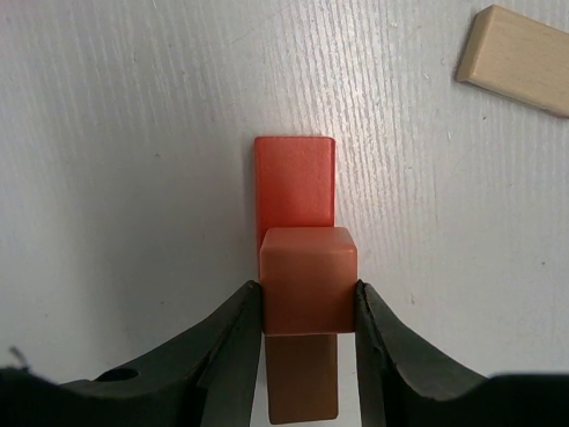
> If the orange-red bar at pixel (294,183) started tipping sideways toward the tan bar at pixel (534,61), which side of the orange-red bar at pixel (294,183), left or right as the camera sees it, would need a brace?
right
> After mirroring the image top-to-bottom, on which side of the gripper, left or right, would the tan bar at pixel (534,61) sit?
right
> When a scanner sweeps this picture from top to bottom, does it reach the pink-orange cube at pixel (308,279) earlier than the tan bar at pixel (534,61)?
no
